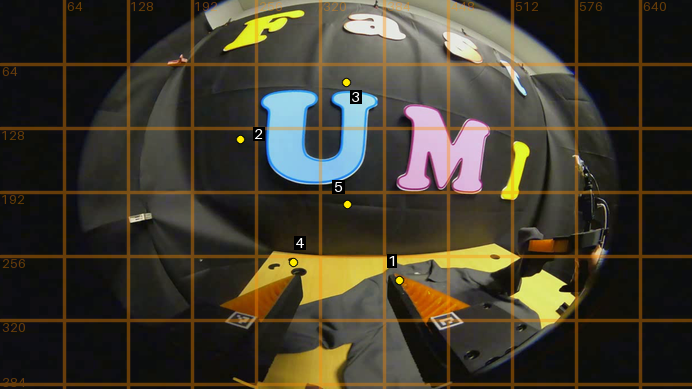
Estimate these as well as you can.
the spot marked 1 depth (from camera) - 12.9 cm.
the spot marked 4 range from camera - 59.9 cm.
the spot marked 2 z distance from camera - 44.4 cm.
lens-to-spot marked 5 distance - 55.1 cm.
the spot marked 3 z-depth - 43.0 cm.
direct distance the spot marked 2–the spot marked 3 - 36.0 cm.
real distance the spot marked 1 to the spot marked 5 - 42.7 cm.
